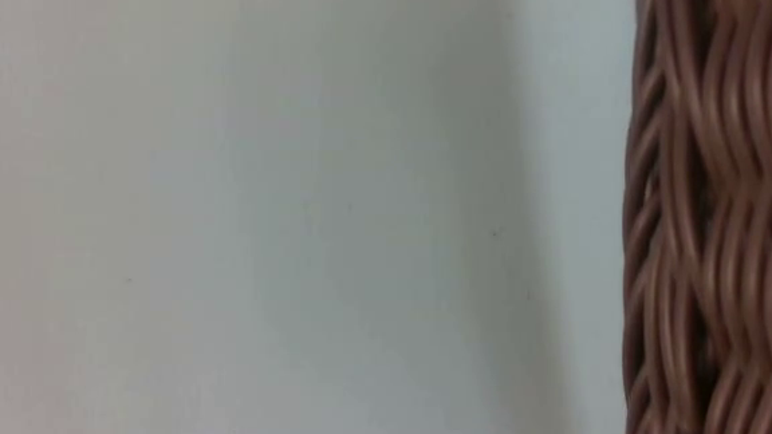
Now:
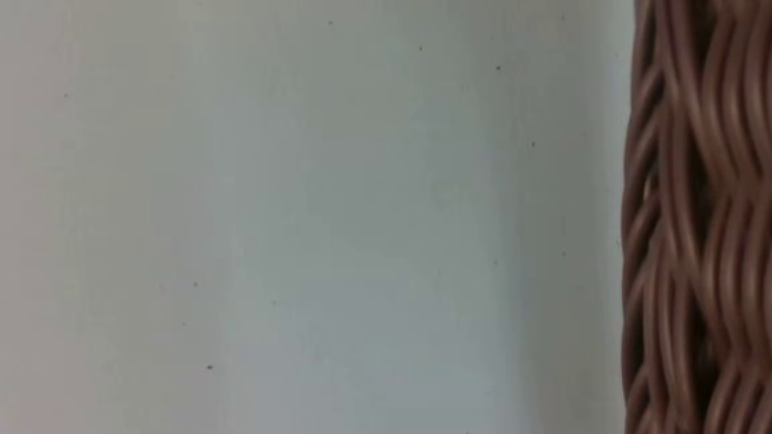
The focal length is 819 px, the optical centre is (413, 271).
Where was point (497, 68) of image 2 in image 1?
[502, 236]
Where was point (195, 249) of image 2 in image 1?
[242, 408]
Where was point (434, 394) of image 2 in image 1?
out of view
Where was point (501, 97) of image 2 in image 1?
[507, 260]
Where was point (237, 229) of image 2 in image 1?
[279, 388]
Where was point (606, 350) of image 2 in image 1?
out of view
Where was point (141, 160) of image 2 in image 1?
[197, 331]
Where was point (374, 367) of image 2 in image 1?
out of view
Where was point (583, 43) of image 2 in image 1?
[576, 211]
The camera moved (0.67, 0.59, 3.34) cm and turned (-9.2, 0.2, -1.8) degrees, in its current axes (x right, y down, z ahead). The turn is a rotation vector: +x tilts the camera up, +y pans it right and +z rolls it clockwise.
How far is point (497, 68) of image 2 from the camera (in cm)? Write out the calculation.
Match in image 1: (502, 236)
Lens distortion: small
Corrected for the turn = (502, 236) rotated by (9.2, -0.2, 1.8) degrees = (504, 105)
Parallax in y = 105 − 68 = 37 px
Pixels from centre = 105 − 271 = -166 px
Depth = (focal length × move down − pixels from centre × move ahead) / parallax = (819 × 0.59 − (-166) × 3.34) / 37 = (483.21 − (-554.44)) / 37 = 1037.65 / 37 = 28.0 cm
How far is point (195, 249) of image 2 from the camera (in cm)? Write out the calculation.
Match in image 1: (242, 408)
Lens distortion: small
Corrected for the turn = (242, 408) rotated by (9.2, -0.2, 1.8) degrees = (239, 270)
Parallax in x = 239 − 195 = 44 px
Pixels from centre = 239 − 413 = -174 px
Depth = (focal length × move right − pixels from centre × move ahead) / parallax = (819 × 0.67 − (-174) × 3.34) / 44 = (548.73 − (-581.16)) / 44 = 1129.89 / 44 = 25.7 cm
